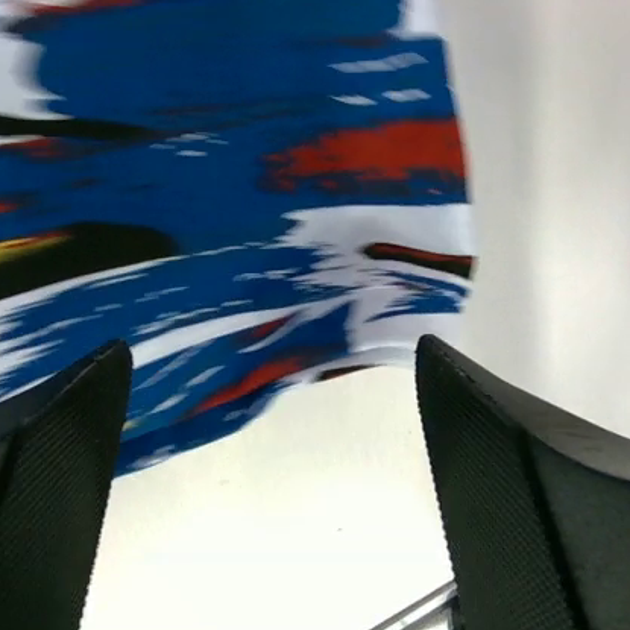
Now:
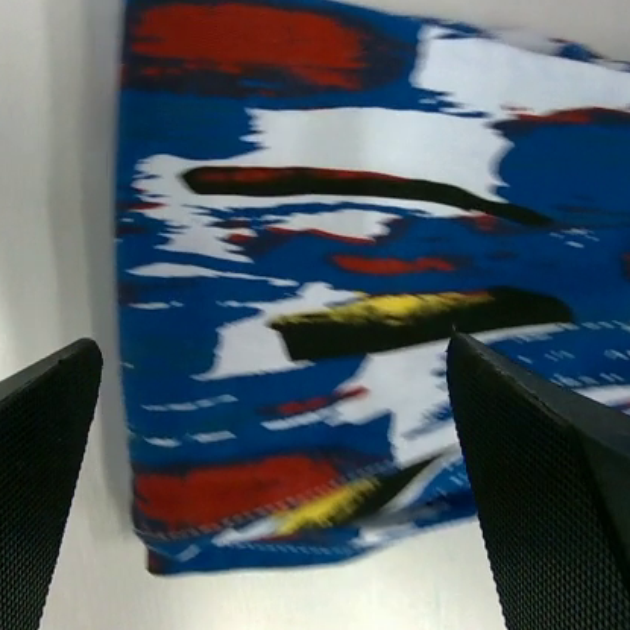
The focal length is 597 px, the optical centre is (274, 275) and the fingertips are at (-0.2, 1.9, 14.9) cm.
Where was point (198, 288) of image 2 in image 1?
out of view
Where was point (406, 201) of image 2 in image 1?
out of view
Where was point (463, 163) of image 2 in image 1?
out of view
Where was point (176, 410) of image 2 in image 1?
out of view
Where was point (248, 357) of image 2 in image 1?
out of view
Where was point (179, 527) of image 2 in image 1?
out of view
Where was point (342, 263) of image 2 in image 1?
out of view
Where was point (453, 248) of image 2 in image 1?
[3, 185]
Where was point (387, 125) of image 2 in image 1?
out of view
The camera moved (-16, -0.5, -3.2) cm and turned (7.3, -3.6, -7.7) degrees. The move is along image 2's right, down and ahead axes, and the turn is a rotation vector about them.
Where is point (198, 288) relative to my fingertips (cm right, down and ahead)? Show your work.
Same point in image 1: out of view, so can't triangulate
Depth by eye ≈ 21.6 cm
Right of the camera = (x - centre x) · depth / focal length = (198 - 274) · 21.6 / 597 = -2.7 cm
Down from the camera = (y - centre y) · depth / focal length = (288 - 275) · 21.6 / 597 = 0.5 cm
Offset = (right, down, depth) - fingertips = (-2.7, 0.5, 21.6) - (-0.2, 1.9, 14.9) = (-2.5, -1.4, 6.7) cm
Between the fingers? no
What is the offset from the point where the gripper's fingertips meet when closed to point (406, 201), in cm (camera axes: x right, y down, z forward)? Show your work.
Same point in image 1: out of view, so can't triangulate
Depth by eye ≈ 24.4 cm
Right of the camera = (x - centre x) · depth / focal length = (406 - 274) · 24.4 / 597 = 5.4 cm
Down from the camera = (y - centre y) · depth / focal length = (201 - 275) · 24.4 / 597 = -3.0 cm
Offset = (right, down, depth) - fingertips = (5.4, -3.0, 24.4) - (-0.2, 1.9, 14.9) = (5.6, -4.9, 9.5) cm
Between the fingers? no
